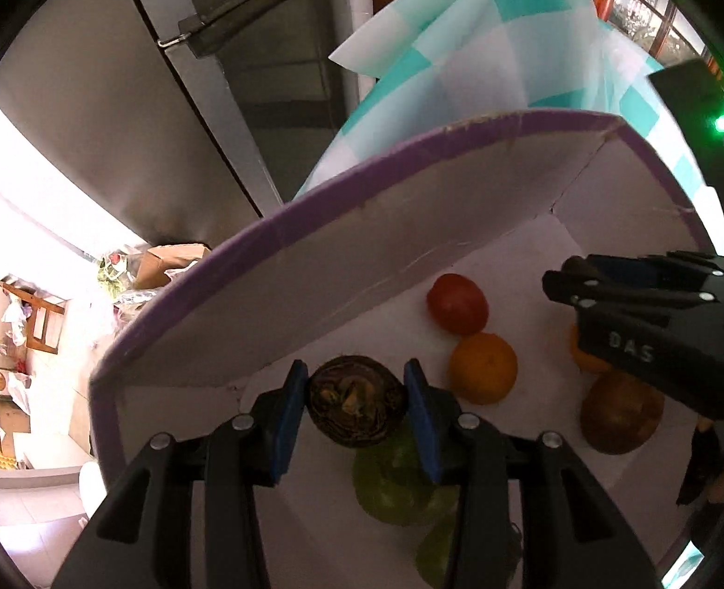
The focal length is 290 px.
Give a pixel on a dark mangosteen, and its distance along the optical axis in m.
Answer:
[356,405], 0.102 m

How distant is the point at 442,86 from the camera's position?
4.06 inches

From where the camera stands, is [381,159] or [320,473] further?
[320,473]

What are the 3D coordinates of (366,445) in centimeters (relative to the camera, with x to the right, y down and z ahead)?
(0.2, 6.1, 10.6)

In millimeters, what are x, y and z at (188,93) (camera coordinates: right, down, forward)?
(-231, -271, 261)

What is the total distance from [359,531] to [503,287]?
196mm

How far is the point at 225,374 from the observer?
0.14 m

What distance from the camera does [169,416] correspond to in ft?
0.32

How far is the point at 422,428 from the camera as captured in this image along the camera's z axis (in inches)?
3.43

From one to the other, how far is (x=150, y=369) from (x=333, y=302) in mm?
94

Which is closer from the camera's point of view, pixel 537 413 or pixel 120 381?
pixel 120 381

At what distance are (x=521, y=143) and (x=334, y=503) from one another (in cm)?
22.7

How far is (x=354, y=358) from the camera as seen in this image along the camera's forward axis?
0.12m

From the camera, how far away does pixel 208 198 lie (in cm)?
52.4

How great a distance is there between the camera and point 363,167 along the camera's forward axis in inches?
3.17

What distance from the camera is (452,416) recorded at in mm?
84

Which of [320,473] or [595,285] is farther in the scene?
[320,473]

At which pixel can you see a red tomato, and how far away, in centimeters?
(457, 304), 15.6 centimeters

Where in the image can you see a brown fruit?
(621, 412)

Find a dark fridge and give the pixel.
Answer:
(126, 107)

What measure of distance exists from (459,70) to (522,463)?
16.0 centimetres
